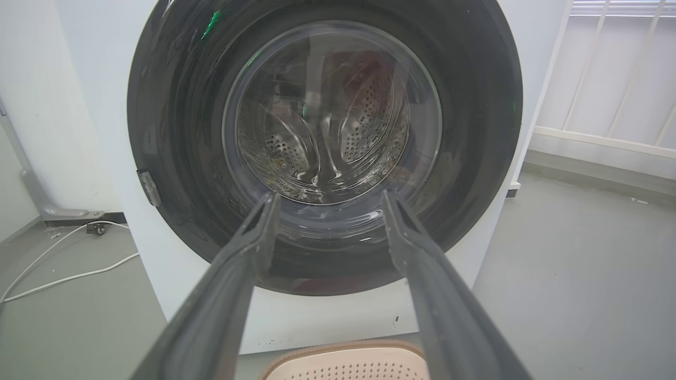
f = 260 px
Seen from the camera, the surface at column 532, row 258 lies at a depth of 86.6 centimetres.
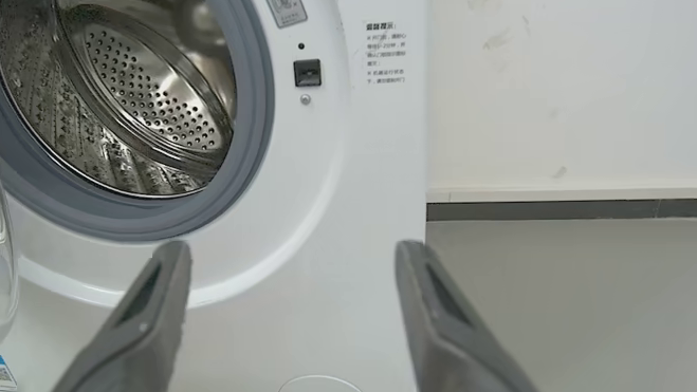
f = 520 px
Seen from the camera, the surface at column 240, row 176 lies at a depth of 49.5 centimetres.
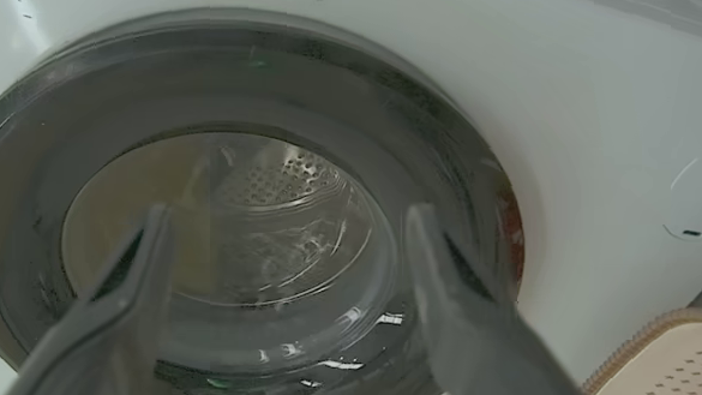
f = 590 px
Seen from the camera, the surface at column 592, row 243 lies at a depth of 56.2 centimetres.
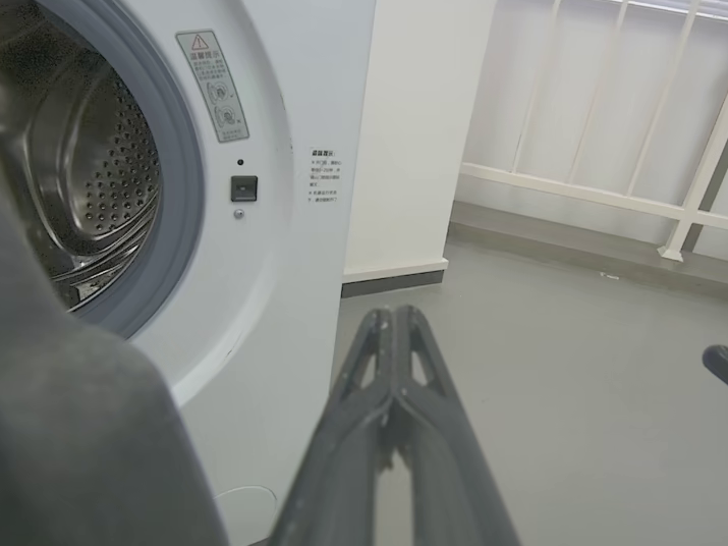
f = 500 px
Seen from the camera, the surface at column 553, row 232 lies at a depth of 181.3 centimetres.
